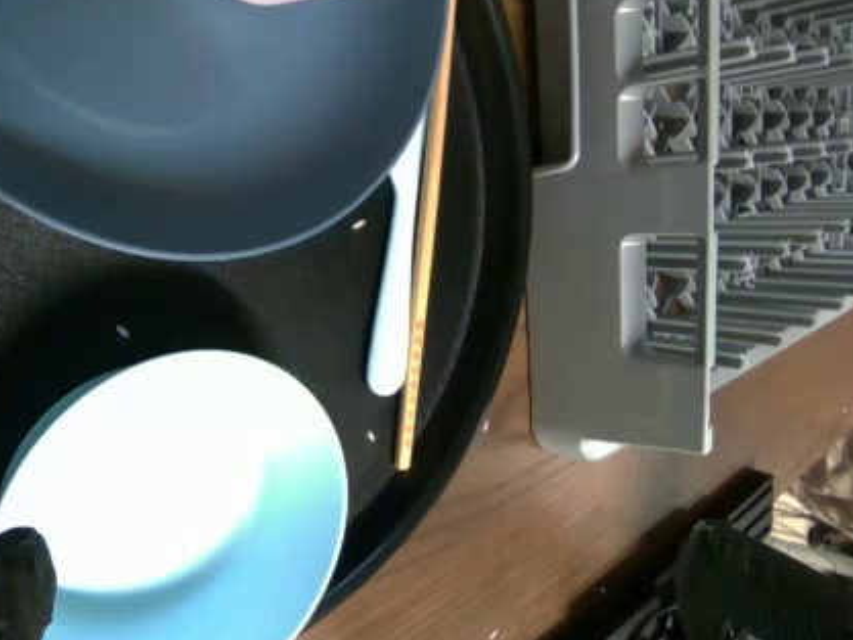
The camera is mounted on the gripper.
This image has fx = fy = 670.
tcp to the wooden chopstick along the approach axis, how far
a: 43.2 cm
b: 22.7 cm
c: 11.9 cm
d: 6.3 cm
b

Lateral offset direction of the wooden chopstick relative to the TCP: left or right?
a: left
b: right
b

